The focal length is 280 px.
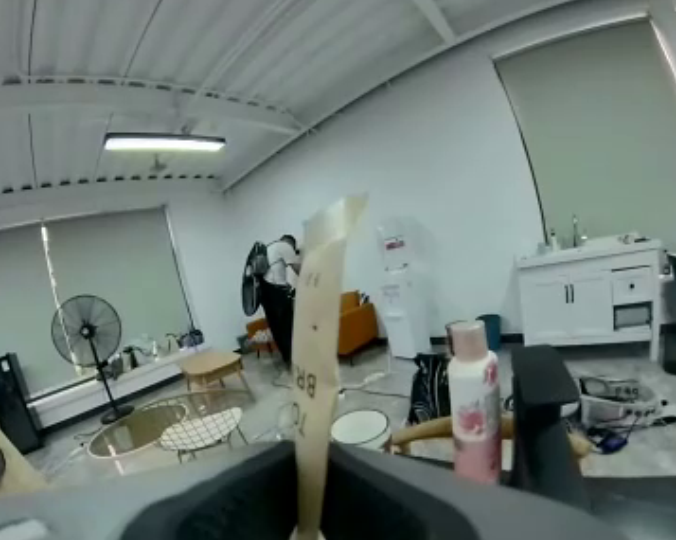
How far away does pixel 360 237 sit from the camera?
331.2cm

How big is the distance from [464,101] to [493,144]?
19.39 inches

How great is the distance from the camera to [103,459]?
36.99 inches

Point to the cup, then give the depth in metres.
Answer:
(358, 427), 0.339 metres

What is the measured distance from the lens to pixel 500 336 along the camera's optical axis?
8.301ft

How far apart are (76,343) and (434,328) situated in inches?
157.77

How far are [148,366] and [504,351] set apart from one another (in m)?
4.125

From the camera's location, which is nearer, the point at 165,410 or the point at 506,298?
the point at 165,410

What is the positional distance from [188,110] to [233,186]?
2.373 metres

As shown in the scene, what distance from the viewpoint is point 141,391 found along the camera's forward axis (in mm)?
3007

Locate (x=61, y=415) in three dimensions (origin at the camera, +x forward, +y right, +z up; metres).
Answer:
(2.174, -3.201, -1.621)

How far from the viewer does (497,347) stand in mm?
2425

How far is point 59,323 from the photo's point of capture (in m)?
2.448

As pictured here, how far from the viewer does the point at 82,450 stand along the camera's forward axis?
5.567 ft

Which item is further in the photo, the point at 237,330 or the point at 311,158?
the point at 237,330

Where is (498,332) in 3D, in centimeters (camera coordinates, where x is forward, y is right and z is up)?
(243.0, 148.5, -54.2)

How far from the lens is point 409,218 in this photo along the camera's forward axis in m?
2.943

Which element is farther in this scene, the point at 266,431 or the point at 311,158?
the point at 311,158
